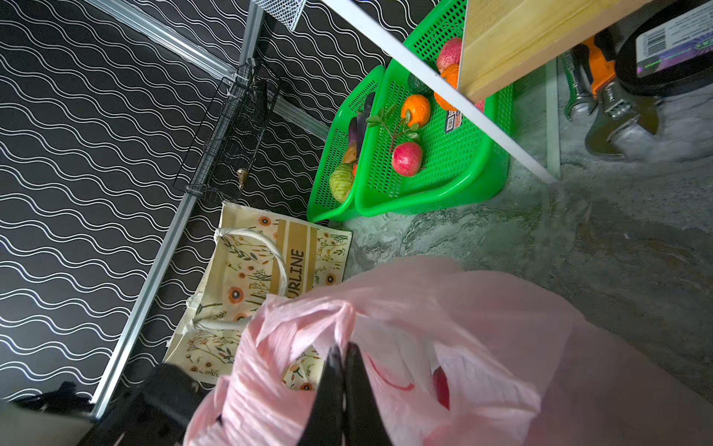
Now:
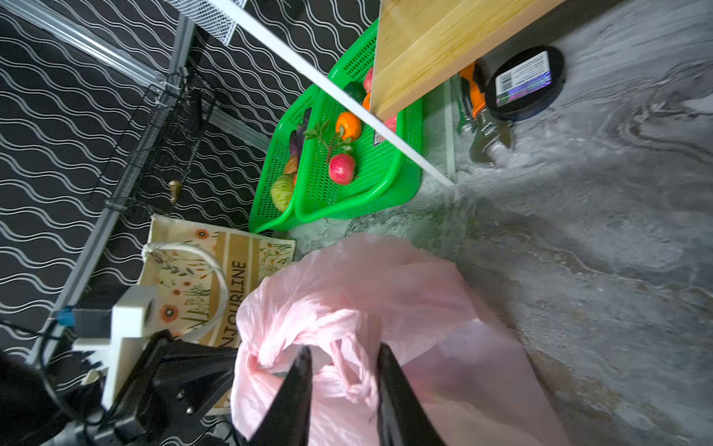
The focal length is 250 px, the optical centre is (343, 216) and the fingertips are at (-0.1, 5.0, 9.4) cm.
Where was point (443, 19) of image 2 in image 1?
out of view
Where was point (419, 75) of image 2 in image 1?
[538, 39]
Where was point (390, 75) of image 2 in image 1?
[489, 44]
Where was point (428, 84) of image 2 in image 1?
[552, 49]
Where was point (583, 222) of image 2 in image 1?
out of view
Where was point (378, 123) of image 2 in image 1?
[468, 105]
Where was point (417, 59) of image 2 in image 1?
[534, 18]
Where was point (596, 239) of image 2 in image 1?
out of view
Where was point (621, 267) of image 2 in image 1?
out of view
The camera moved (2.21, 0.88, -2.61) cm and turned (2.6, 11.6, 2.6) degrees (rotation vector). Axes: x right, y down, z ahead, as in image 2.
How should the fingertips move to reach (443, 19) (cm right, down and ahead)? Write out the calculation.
In image 1: out of view, so can't triangulate
Depth by eye ≈ 22.3 cm
Right of the camera ≈ 9.0 cm
Down from the camera ≈ -16.5 cm
From the fingertips = (right, down, depth) - fingertips = (9.0, -16.5, 22.3) - (-0.1, 5.0, 9.4) = (9.1, -21.5, 12.9) cm
Is that point where the fingertips would close? no
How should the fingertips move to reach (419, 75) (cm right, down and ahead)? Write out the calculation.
In image 1: (538, 39)
Lens distortion: small
Without the rotation = (538, 39) rotated by (-2.6, -11.6, -2.6) degrees = (456, 68)
Shift in x = 456 - 419 = 37 px
Pixels from centre = 456 - 343 = 113 px
Depth = (focal length * move right - pixels from centre * move ahead) / shift = (250 * 2.21 - 113 * (-2.61)) / 37 = (552.5 - (-294.93)) / 37 = 847.43 / 37 = 22.9 cm
Right of the camera ≈ 7.0 cm
Down from the camera ≈ -12.2 cm
From the fingertips = (right, down, depth) - fingertips = (7.0, -12.2, 22.9) - (-0.1, 5.0, 9.4) = (7.1, -17.2, 13.5) cm
Is that point where the fingertips would close? no
